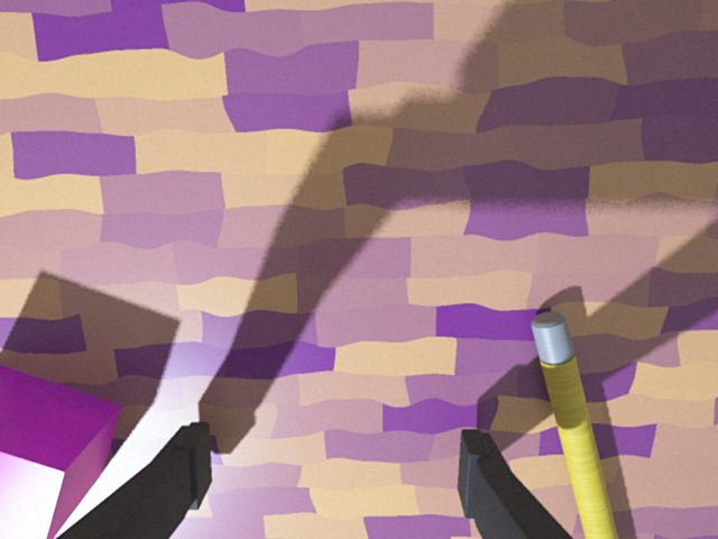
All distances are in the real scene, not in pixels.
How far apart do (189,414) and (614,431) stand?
149 millimetres

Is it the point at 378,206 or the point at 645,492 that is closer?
the point at 378,206

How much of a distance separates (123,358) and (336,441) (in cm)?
7.8

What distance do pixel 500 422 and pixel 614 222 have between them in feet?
0.252

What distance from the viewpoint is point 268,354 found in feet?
0.566

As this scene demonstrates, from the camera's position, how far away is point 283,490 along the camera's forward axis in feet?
0.612

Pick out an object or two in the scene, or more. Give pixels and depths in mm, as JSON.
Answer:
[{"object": "pen", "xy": [573, 423], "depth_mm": 167}, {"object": "block", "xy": [48, 451], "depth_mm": 148}]

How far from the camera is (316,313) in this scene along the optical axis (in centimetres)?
16.9

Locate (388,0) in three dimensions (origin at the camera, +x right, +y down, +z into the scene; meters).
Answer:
(0.008, -0.076, 0.144)

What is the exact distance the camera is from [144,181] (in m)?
0.158

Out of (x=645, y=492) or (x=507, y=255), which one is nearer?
(x=507, y=255)

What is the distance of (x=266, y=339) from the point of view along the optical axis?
17.1 cm

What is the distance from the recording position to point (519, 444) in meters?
0.181

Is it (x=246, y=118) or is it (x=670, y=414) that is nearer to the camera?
(x=246, y=118)

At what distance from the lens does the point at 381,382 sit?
6.90 inches

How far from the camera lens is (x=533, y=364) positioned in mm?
173

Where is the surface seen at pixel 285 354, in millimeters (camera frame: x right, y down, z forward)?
(-25, 29, 173)

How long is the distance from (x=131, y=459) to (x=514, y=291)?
146 mm
